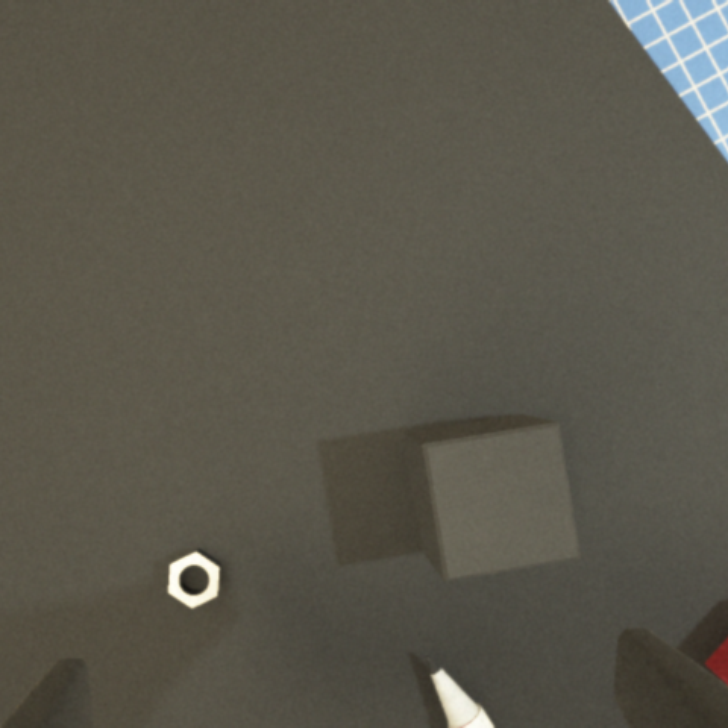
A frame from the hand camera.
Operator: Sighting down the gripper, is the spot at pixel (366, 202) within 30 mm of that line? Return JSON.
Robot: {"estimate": false}
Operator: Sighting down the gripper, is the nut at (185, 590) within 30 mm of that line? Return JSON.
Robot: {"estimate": false}
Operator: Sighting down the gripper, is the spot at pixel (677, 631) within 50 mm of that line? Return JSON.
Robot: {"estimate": false}
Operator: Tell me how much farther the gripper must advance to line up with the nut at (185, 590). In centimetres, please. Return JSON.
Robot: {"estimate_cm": 8.4}
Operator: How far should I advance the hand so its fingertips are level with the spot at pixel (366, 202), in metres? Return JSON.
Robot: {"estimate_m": 0.116}
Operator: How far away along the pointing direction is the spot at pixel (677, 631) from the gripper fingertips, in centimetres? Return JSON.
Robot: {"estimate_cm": 8.2}
